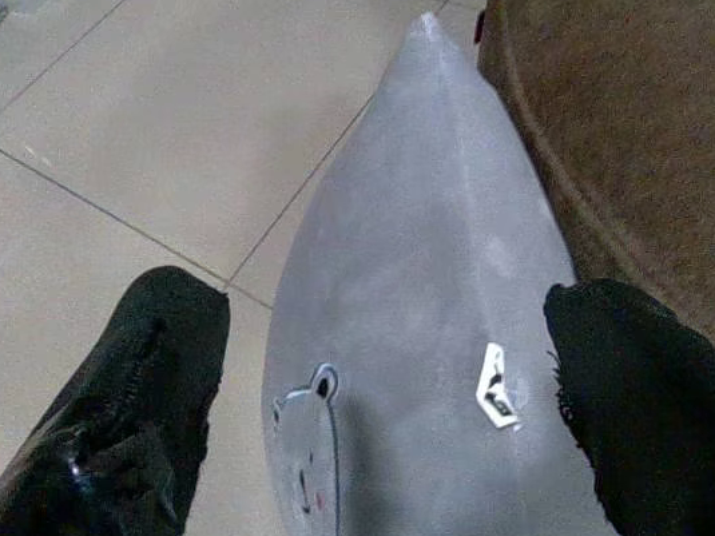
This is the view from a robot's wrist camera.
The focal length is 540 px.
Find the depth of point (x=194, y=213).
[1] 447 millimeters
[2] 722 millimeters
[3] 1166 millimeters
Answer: 2
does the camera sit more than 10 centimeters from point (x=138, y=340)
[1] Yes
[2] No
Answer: 2
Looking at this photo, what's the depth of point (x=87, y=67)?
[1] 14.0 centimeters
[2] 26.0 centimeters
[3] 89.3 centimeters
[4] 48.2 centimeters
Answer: 3
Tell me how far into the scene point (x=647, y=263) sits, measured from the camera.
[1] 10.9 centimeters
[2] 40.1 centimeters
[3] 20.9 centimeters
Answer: 3
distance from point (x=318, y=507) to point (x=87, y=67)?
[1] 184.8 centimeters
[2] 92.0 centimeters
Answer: 2
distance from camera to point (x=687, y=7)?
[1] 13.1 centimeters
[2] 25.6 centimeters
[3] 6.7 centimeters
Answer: 2
